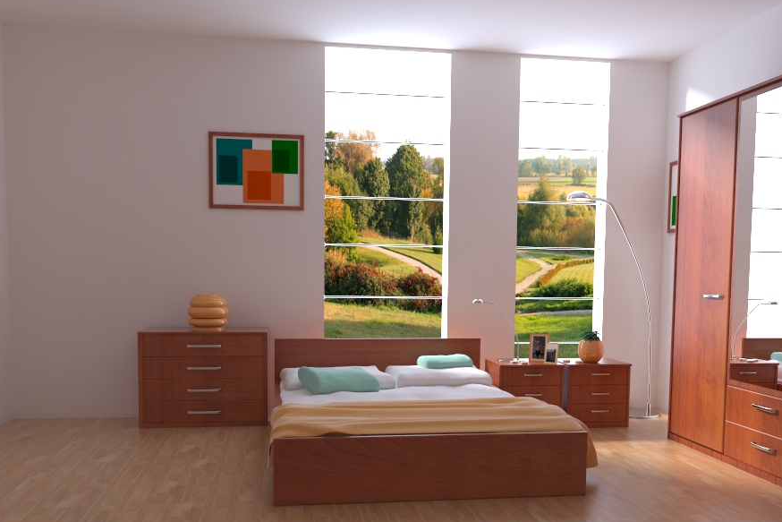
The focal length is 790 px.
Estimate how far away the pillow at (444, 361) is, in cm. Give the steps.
Edges: (416, 362), (472, 360)
True span: about 37.0 cm
Apparent span = sqrt((472 - 416)^2 + (362 - 360)^2) = 56 px
Depth = focal length * true span / apparent span = 790 * 37.0 / 56 = 522.0 cm
